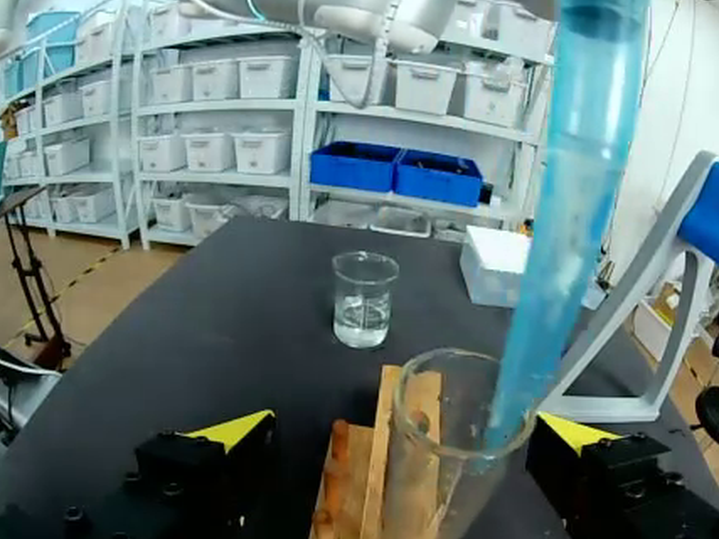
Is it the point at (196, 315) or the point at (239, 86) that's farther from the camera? point at (239, 86)
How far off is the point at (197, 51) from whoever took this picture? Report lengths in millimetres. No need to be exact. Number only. 1924
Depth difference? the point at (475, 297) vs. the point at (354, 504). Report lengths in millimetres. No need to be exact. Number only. 264
